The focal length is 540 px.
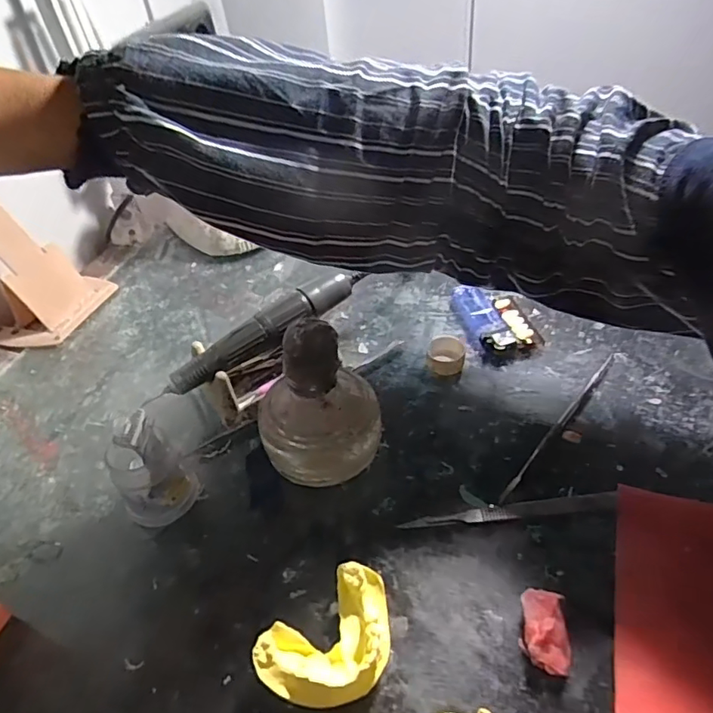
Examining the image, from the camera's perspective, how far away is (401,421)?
37.1 cm

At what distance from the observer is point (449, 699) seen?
0.828ft

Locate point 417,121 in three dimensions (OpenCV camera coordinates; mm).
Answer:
(29, -110, 254)

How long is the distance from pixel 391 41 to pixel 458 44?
0.361 feet

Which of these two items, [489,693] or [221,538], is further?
[221,538]

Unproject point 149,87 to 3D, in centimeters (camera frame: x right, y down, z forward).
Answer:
(-7.5, -9.7, 19.5)

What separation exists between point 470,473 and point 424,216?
0.528 feet

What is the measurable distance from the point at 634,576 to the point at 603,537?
23mm

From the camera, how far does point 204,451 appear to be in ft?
1.208

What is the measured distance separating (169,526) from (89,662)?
0.078m

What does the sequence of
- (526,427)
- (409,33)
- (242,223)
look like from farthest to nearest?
(409,33) > (526,427) > (242,223)

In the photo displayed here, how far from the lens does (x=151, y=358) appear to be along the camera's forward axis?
447 millimetres

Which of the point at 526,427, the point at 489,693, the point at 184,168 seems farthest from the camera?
the point at 526,427

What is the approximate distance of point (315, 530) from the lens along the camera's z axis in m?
0.318

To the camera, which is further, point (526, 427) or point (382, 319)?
point (382, 319)

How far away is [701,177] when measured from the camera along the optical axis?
238mm

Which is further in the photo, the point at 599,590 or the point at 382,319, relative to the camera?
the point at 382,319

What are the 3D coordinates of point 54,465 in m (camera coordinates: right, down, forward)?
(-0.209, 0.075, 0.372)

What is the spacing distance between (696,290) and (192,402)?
320 millimetres

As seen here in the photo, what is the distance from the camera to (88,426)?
395 mm

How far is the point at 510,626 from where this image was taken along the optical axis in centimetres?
27.3

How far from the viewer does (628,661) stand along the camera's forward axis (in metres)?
0.258

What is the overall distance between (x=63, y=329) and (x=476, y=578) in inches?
15.64
